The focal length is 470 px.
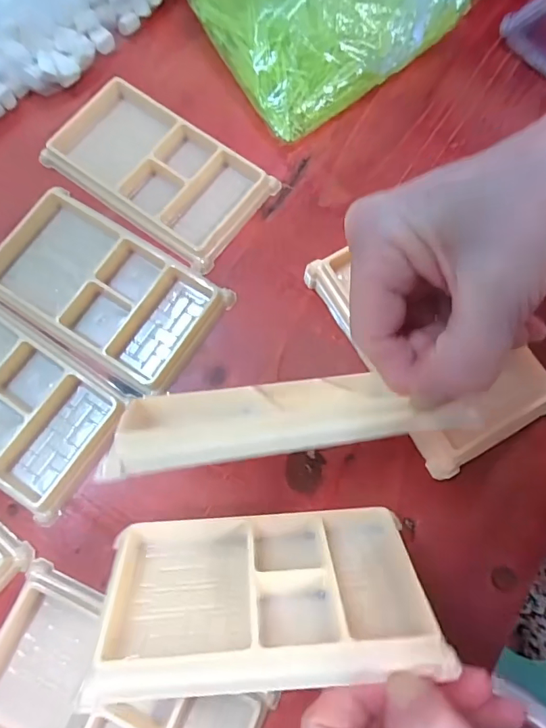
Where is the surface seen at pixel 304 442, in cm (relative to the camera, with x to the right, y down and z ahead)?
(1.1, 2.7, 15.9)

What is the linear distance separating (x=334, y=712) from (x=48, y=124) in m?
0.38

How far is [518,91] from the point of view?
1.064 ft

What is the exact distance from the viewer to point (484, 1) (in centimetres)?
33.9

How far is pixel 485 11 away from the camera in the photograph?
34.1 cm

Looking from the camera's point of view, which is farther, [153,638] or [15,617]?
[15,617]

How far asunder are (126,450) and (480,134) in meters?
0.31

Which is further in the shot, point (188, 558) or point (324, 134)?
point (324, 134)

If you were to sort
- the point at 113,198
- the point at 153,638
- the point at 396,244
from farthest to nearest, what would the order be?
the point at 113,198 → the point at 153,638 → the point at 396,244

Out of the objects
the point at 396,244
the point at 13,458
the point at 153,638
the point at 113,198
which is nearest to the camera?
the point at 396,244

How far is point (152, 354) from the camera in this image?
27.3 cm

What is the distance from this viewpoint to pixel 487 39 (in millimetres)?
335

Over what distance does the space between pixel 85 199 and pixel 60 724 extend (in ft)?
0.96

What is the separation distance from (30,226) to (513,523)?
0.33 meters

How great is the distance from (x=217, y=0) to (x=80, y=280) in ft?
0.68

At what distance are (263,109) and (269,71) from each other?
0.072 ft

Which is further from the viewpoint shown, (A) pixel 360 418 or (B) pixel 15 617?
(B) pixel 15 617

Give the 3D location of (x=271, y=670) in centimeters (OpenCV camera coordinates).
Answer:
(-0.1, 10.9, 16.5)

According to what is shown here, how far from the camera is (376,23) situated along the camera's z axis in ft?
0.96

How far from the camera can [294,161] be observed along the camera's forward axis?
11.99 inches

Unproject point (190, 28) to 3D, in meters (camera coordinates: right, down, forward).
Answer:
(-0.058, -0.237, 0.329)

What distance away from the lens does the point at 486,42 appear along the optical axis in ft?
1.10

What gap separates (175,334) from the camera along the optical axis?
0.28 metres
